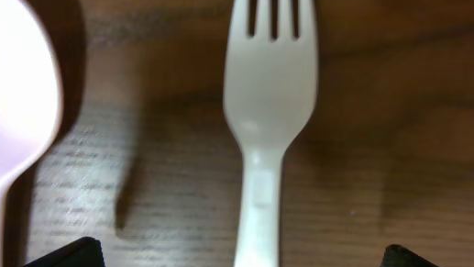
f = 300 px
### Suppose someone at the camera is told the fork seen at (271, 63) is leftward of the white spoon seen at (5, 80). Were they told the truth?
no

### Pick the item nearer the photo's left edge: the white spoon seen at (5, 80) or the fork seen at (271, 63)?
the white spoon

